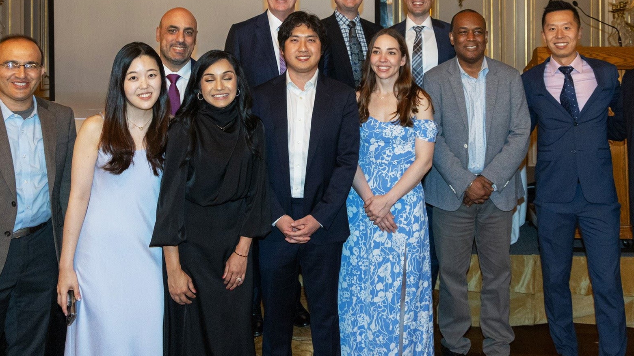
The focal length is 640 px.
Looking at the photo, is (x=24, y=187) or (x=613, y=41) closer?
(x=24, y=187)

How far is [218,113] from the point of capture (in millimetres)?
2396

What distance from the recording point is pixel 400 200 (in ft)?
9.02

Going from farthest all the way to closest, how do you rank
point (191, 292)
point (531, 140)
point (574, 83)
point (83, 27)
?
point (83, 27), point (531, 140), point (574, 83), point (191, 292)

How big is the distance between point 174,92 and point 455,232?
1.50 metres

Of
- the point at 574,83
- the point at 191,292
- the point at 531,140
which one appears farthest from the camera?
the point at 531,140

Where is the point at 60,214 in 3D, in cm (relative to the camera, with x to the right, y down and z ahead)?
(-100, 14, 253)

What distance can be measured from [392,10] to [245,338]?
4.22 metres

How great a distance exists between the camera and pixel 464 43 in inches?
115

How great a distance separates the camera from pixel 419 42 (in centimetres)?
345

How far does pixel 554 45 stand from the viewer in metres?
2.94

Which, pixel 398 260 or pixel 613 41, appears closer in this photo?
pixel 398 260

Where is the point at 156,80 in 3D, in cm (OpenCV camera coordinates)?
(-58, -35, 234)

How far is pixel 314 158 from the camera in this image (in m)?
2.62

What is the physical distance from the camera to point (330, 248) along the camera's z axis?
8.69 ft

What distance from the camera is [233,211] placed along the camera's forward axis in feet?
7.93

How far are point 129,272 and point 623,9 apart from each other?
6227 millimetres

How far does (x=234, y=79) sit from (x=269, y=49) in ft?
2.77

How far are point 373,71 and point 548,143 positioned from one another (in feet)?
2.92

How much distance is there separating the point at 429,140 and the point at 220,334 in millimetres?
1177

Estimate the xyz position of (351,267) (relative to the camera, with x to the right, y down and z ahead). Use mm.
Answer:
(152, 391, 2791)

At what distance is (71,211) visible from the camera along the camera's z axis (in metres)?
2.31

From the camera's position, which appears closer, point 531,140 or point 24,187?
point 24,187
